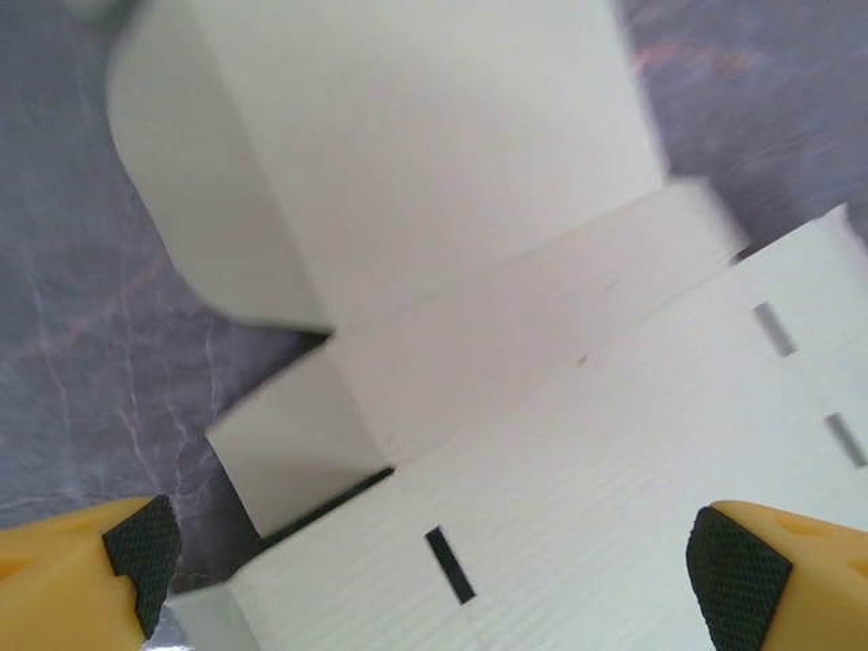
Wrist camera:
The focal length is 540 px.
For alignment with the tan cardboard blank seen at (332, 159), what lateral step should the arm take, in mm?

I need to move sideways to line up with the tan cardboard blank seen at (332, 159), and the move is 32 mm to the left.

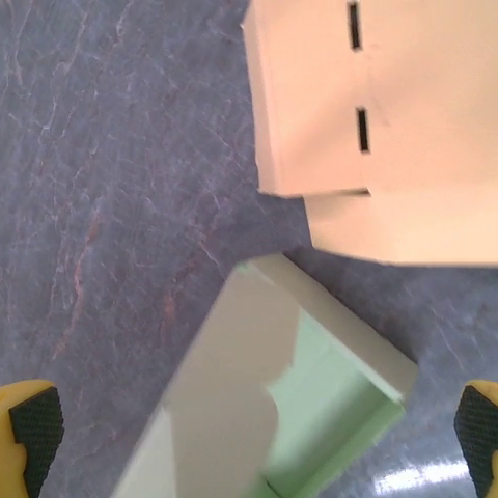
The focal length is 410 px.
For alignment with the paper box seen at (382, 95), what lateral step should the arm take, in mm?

I need to move sideways to line up with the paper box seen at (382, 95), and the move is 55 mm to the right.

